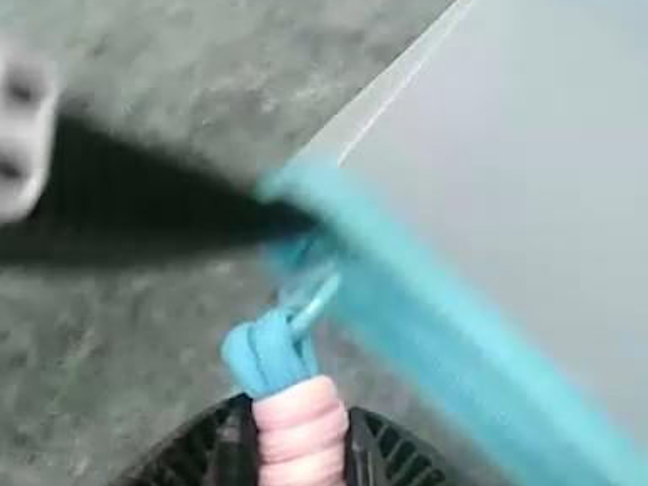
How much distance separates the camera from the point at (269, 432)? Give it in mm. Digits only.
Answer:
129
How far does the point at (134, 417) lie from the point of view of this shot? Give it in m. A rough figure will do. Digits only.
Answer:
0.23
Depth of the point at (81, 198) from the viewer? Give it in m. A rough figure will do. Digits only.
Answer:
0.11
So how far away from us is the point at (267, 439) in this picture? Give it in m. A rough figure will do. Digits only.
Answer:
0.13
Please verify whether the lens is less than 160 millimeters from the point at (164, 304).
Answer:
No.
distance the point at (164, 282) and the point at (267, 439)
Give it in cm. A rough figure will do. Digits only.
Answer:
12
